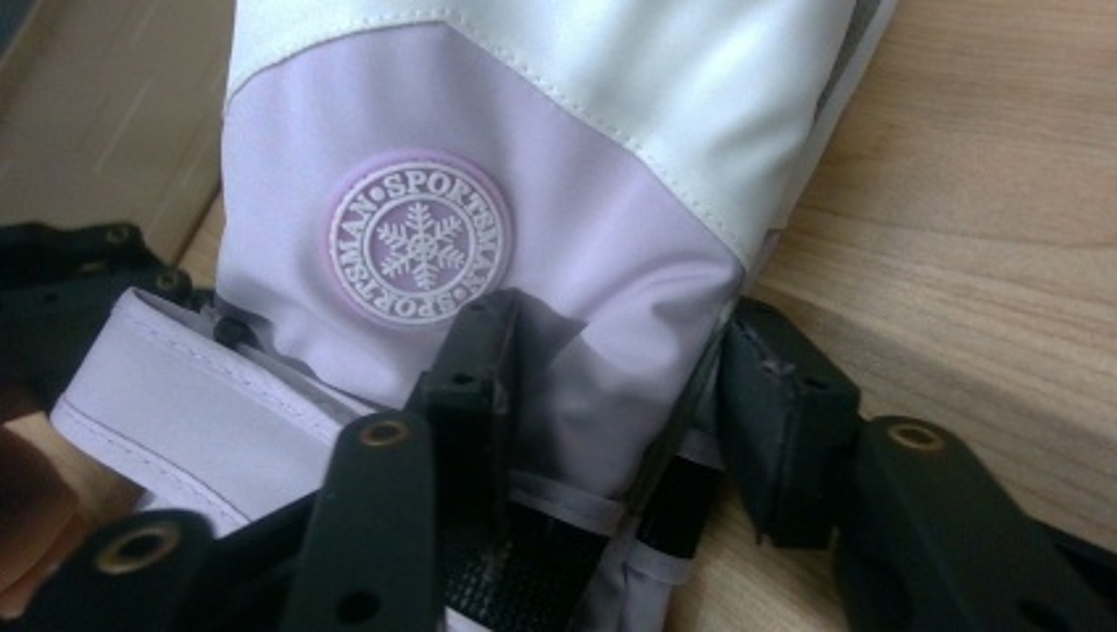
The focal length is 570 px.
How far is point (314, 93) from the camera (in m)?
0.087
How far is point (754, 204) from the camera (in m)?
0.086
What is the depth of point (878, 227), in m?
0.107
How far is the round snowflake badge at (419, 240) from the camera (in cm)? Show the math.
Actual size ≈ 3.0 cm
Opposite edges: (341, 283), (493, 200)
Size in the image = √((493 - 341)² + (283 - 200)²) = 173 px
Distance from the camera = focal length · actual size / size in the image = 570 · 3.0 / 173 = 9.9 cm
